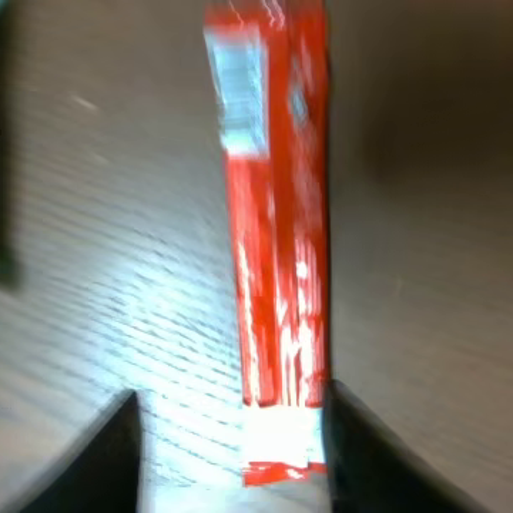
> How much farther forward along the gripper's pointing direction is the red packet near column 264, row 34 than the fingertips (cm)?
Roughly 7.2 centimetres ahead of the tips.
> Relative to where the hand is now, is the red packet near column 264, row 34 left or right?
Right, I think.
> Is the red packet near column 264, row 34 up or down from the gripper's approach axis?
Go up.
